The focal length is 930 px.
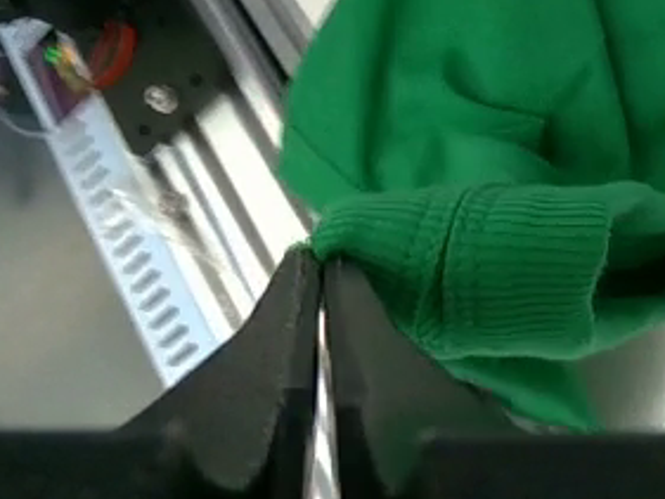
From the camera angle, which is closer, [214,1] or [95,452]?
[95,452]

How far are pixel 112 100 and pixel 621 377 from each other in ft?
0.94

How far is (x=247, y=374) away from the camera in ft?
0.31

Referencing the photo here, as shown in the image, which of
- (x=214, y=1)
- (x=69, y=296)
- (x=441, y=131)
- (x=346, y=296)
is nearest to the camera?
(x=346, y=296)

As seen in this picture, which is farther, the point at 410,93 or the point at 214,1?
the point at 214,1

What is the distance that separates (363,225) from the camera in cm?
14.9

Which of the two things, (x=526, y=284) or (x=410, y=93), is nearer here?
(x=526, y=284)

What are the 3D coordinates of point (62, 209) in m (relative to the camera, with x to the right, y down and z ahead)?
(-0.150, -0.023, 0.515)

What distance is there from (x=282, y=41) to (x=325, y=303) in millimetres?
345

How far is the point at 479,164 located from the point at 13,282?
301 mm

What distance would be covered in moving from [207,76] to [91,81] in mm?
80

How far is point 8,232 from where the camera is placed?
1.756ft

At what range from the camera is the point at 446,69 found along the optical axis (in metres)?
0.37

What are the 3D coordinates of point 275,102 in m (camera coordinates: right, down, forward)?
(-0.028, -0.072, 0.446)

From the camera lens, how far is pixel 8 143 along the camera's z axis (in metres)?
0.54

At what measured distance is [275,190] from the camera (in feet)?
1.46

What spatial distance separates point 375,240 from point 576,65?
0.23m

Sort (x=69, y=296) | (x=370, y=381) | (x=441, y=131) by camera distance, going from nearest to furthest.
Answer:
(x=370, y=381) → (x=441, y=131) → (x=69, y=296)

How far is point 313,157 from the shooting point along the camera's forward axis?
0.40 m

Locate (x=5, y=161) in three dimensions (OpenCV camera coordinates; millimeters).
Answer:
(-191, -52, 538)

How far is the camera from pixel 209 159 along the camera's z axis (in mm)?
463

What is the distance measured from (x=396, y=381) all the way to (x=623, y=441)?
0.06 metres

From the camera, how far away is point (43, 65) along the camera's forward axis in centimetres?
52.4
